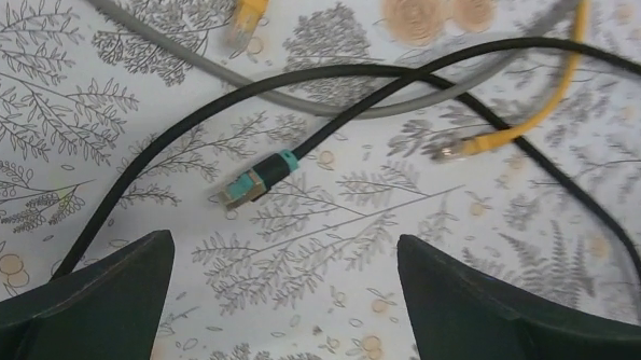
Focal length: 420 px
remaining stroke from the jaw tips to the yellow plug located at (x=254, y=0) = 12.4 centimetres
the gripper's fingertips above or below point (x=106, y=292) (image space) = above
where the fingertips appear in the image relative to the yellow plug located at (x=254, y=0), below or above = below
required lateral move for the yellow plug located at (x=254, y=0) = left
